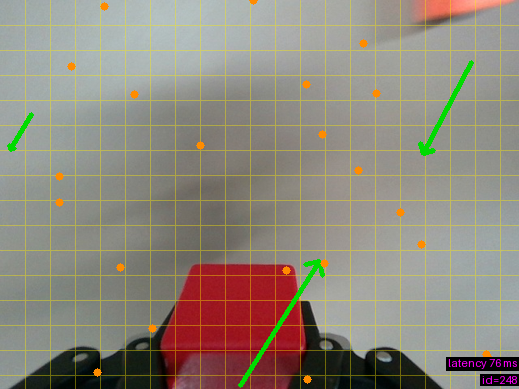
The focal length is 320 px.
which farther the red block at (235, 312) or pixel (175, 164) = pixel (175, 164)
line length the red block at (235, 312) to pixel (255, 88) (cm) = 19.6
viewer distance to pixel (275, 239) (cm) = 32.4
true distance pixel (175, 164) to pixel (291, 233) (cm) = 13.5
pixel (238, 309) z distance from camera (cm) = 11.8
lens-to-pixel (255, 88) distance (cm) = 26.0
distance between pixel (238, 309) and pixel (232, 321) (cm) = 0.7
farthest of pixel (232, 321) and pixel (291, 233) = pixel (291, 233)
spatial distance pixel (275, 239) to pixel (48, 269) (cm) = 21.5
